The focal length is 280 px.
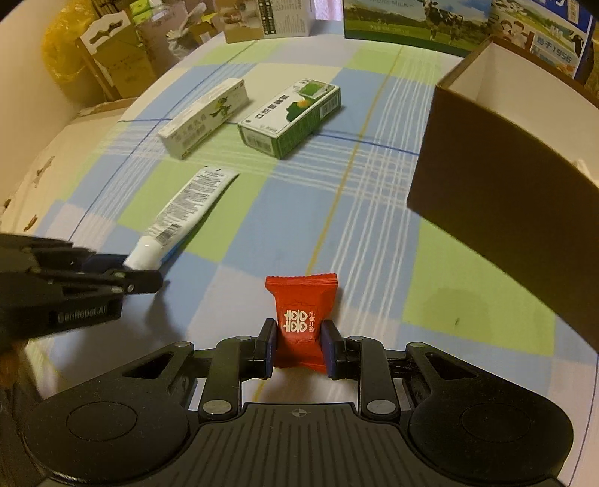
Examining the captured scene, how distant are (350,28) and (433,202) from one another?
0.44 meters

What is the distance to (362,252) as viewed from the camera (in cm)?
21.5

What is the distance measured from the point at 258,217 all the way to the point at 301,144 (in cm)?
10.1

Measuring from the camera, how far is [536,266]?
0.512ft

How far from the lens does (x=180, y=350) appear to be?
84mm

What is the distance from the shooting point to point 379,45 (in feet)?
1.29

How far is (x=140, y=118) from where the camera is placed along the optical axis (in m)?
0.36

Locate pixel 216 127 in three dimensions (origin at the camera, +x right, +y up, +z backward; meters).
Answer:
(-0.102, 0.164, -0.314)

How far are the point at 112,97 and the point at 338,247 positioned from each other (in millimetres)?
1470

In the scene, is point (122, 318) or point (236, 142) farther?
point (236, 142)

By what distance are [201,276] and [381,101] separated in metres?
0.29

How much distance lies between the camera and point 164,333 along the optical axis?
200 mm

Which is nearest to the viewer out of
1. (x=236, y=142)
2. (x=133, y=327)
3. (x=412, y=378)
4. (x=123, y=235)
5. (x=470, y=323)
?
(x=412, y=378)

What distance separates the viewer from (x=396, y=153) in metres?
0.26

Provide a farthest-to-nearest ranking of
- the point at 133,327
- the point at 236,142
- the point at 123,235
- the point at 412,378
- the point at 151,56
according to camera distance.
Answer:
the point at 151,56 > the point at 236,142 > the point at 123,235 > the point at 133,327 > the point at 412,378

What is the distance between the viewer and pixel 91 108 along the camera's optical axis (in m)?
1.04

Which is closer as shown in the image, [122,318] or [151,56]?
[122,318]

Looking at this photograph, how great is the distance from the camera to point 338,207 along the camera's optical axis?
238 mm

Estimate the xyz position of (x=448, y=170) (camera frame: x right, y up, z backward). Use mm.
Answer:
(103, 61, -167)

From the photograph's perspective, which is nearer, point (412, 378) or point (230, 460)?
point (230, 460)

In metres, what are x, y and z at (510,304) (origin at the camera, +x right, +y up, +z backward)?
(0.172, -0.036, -0.178)

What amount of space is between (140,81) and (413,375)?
53.71 inches

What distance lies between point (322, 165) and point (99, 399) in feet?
0.84
